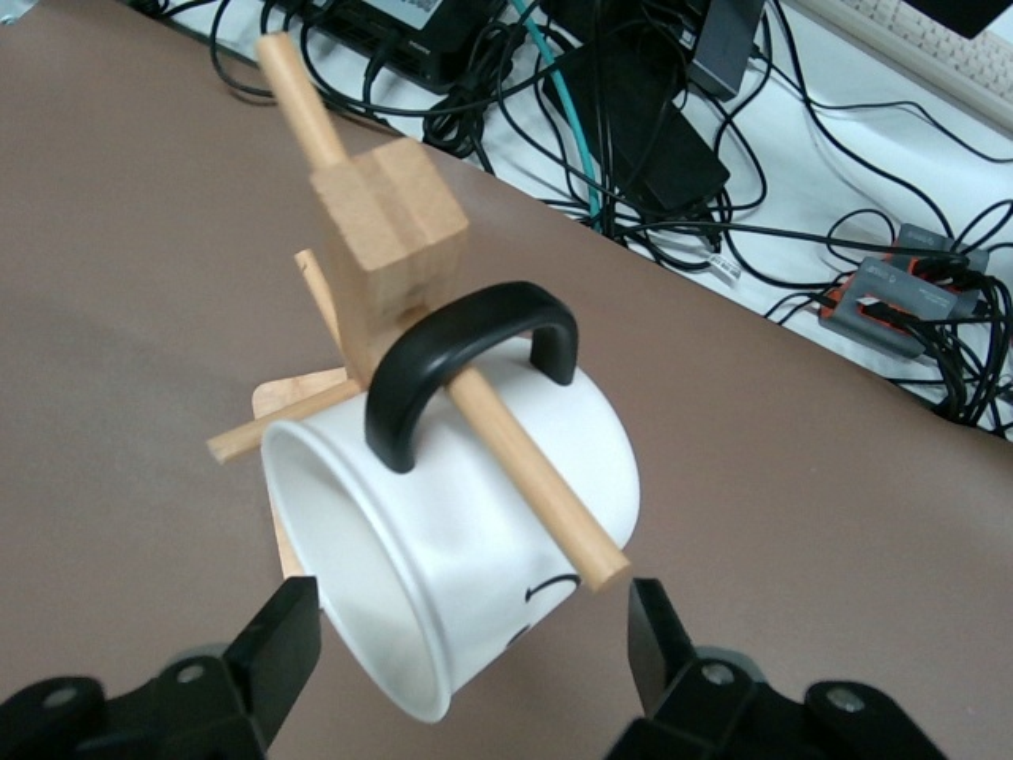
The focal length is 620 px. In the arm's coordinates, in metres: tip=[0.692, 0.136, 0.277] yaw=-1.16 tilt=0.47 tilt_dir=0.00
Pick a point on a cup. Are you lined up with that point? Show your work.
Cup: at (475, 523)
Spot straight below the gripper: (473, 618)
Gap right in the picture ~ -0.002 m
Gap up in the picture ~ 0.023 m
Picture right, in the arm's axes = (cos(yaw), sin(yaw)) = (cos(-1.16), sin(-1.16)) = (0.399, -0.917)
Picture up, in the arm's axes = (-sin(yaw), cos(yaw)) = (0.917, 0.399)
Move = gap right * picture right + gap up * picture up = -0.002 * (0.399, -0.917) + 0.023 * (0.917, 0.399) = (0.020, 0.011) m
New position = tip + move = (0.692, 0.136) + (0.020, 0.011) = (0.712, 0.147) m
Length of the move = sqrt(0.020**2 + 0.011**2) = 0.023 m
Lined up (within 0.02 m)? 0.023 >= 0.02, so no
